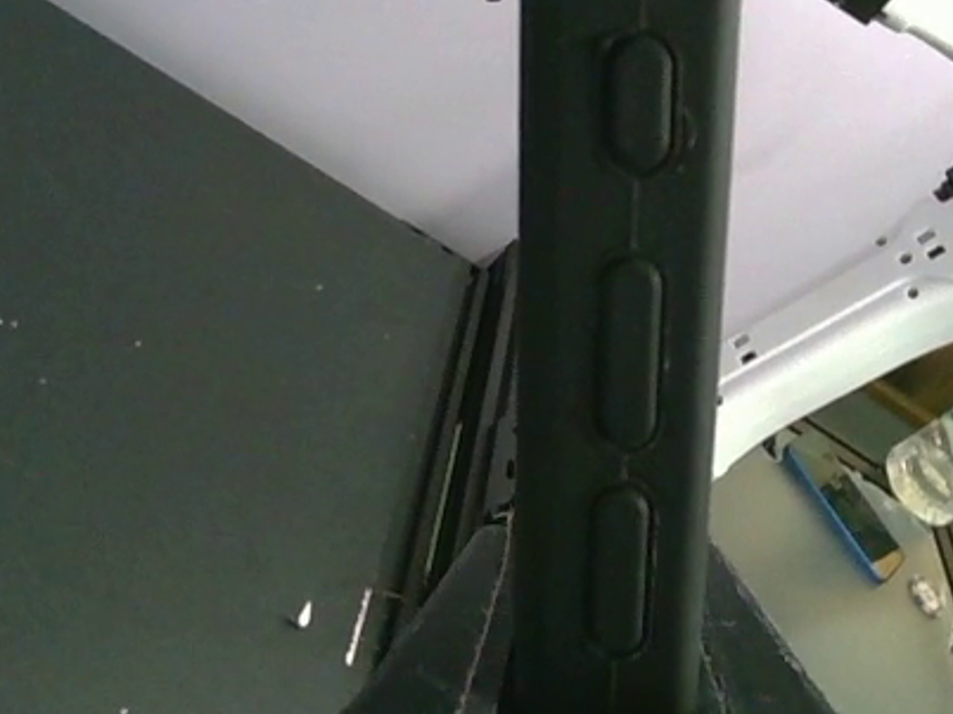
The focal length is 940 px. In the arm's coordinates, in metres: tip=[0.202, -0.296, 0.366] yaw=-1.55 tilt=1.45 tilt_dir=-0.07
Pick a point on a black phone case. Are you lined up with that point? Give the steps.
Black phone case: pixel (629, 269)
Spot straight below the gripper: below the picture
Offset right in the picture ≈ -0.026 m
Offset up in the picture ≈ -0.012 m (measured in the arm's xy plane; from this camera angle, the point appears above the landing spot)
Picture right, in the arm's axes = (cos(yaw), sin(yaw)) = (cos(-1.55), sin(-1.55)) = (0.021, -1.000)
Picture up, in the arm's axes = (-sin(yaw), cos(yaw)) = (1.000, 0.021)
Move = offset right · picture right + offset up · picture up = -0.026 · (0.021, -1.000) + (-0.012) · (1.000, 0.021) = (-0.013, 0.026) m
Goal = tip + move = (0.202, -0.296) + (-0.013, 0.026) = (0.189, -0.270) m
Distance to move = √((-0.013)² + 0.026²) = 0.029 m
Lined up (within 0.02 m)? 0.029 ≥ 0.02, so no
